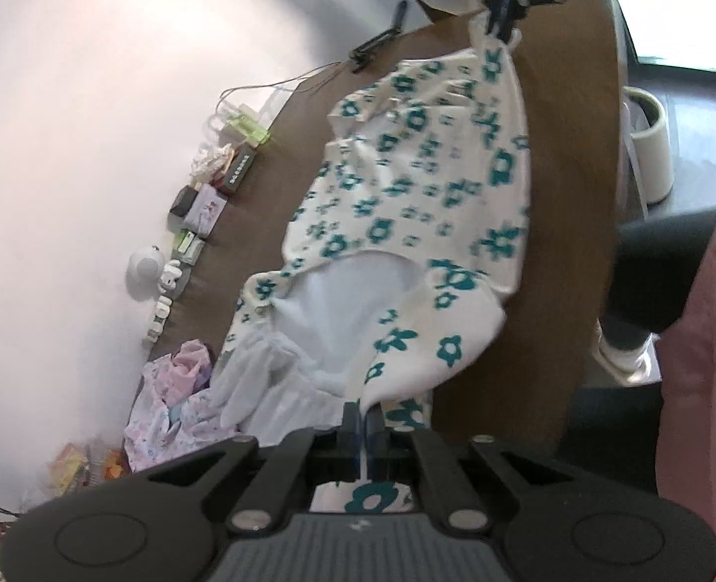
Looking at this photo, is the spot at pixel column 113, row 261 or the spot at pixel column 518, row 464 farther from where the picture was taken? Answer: The spot at pixel column 113, row 261
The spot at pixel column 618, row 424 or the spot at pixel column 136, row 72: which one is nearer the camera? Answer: The spot at pixel column 618, row 424
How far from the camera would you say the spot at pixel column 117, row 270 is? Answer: 68.6 cm
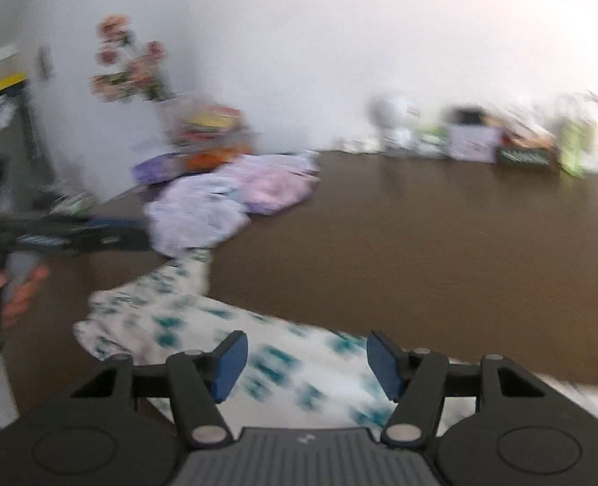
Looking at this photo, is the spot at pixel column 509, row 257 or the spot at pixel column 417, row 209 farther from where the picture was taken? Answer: The spot at pixel column 417, row 209
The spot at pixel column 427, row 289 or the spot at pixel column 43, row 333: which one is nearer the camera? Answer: The spot at pixel column 427, row 289
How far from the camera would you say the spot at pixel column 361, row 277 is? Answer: 29.4 cm
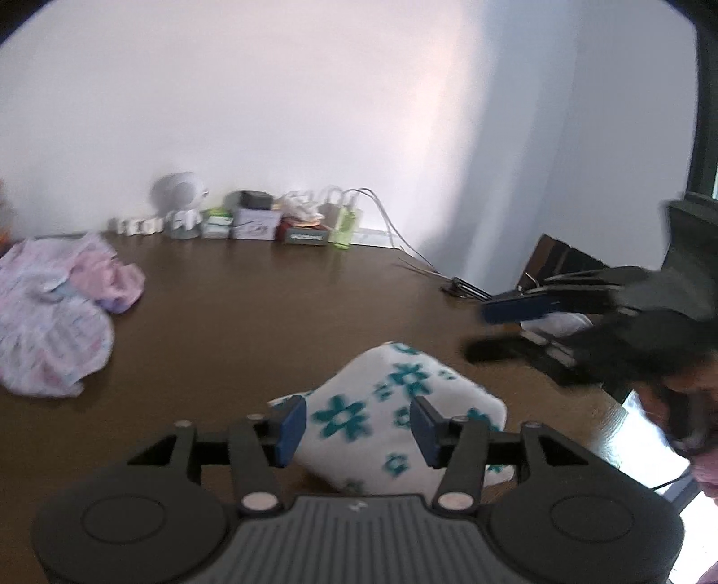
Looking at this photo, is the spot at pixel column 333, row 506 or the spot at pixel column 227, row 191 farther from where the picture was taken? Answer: The spot at pixel column 227, row 191
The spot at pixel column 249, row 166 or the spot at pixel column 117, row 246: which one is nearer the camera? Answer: The spot at pixel column 117, row 246
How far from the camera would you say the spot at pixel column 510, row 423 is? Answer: 33.6 cm
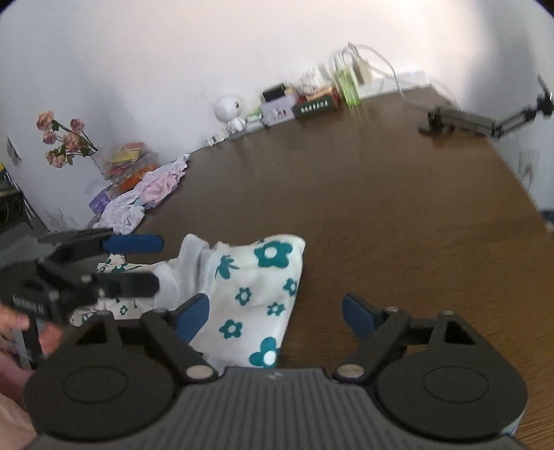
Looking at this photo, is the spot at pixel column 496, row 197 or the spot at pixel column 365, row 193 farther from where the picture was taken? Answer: The spot at pixel column 365, row 193
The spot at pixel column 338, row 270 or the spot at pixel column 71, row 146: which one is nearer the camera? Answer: The spot at pixel column 338, row 270
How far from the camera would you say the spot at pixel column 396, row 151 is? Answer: 31.8 cm
